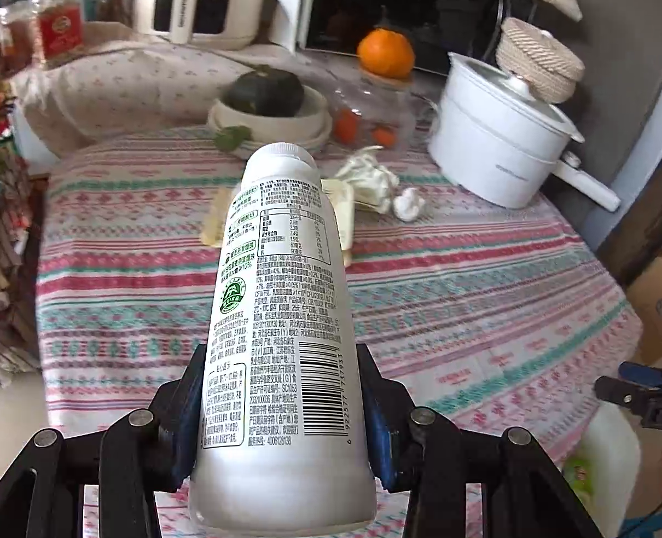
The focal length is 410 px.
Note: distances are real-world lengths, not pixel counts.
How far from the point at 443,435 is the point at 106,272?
308 millimetres

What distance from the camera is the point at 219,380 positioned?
0.077 meters

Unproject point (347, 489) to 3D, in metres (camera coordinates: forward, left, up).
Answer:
(0.062, -0.005, -0.047)

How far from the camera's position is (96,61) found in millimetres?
375

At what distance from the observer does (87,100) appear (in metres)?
0.387

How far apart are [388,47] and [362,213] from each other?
23.3 cm

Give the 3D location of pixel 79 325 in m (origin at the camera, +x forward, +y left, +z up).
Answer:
(0.225, 0.208, -0.049)

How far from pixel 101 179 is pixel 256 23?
1.311 feet

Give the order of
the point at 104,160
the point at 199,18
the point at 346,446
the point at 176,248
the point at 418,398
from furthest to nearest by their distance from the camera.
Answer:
1. the point at 199,18
2. the point at 104,160
3. the point at 176,248
4. the point at 418,398
5. the point at 346,446

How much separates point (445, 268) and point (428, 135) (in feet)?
0.833

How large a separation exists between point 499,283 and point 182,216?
38.7 cm

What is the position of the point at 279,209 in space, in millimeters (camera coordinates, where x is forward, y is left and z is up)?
(110, 17, 20)

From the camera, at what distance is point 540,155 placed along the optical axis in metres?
0.410

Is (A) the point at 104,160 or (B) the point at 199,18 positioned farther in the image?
(B) the point at 199,18

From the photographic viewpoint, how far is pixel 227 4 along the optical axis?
412mm

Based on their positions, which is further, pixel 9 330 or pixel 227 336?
pixel 9 330

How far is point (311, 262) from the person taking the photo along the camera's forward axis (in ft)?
0.326

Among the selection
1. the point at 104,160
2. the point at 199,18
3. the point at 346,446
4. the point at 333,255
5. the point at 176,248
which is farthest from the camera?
the point at 199,18

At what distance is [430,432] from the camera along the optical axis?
6.7 centimetres

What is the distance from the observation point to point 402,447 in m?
0.066

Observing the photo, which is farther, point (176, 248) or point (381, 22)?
point (381, 22)

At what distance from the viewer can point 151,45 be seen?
1.329 feet

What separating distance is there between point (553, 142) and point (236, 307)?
505mm
